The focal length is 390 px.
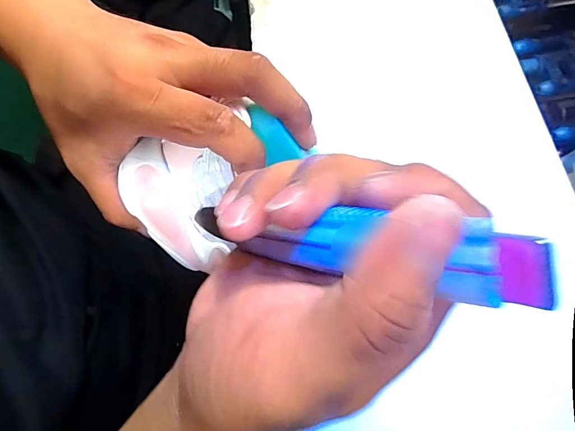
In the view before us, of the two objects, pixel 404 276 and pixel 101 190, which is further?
pixel 101 190

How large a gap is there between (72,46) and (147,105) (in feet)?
0.187

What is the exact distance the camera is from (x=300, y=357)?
96 millimetres

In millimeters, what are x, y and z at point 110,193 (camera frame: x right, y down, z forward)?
(-102, -12, 226)

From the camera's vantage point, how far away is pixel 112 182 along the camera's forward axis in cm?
22.4

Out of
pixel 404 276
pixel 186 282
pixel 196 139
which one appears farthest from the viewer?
pixel 186 282

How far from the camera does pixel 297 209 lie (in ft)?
0.423

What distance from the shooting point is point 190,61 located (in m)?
0.194

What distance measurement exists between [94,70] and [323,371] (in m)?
0.175

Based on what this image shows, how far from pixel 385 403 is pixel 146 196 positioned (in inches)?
9.59

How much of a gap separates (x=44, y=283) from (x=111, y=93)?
0.185 meters

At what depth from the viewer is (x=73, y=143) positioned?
210 mm

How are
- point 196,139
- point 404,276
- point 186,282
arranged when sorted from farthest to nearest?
point 186,282, point 196,139, point 404,276

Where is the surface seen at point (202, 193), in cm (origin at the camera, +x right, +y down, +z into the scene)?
(-4.8, -1.3, 22.1)

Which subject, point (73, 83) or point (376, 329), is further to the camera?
point (73, 83)

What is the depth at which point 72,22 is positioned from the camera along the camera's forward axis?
0.208 metres

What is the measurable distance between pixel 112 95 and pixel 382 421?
0.977 ft

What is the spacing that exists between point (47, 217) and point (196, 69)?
8.11 inches

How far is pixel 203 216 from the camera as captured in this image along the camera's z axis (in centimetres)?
20.6

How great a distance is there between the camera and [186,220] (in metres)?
0.230

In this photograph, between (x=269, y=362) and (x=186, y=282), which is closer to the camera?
(x=269, y=362)

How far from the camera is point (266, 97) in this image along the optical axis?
200mm

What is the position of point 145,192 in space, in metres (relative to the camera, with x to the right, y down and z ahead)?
(-0.081, -0.013, 0.223)
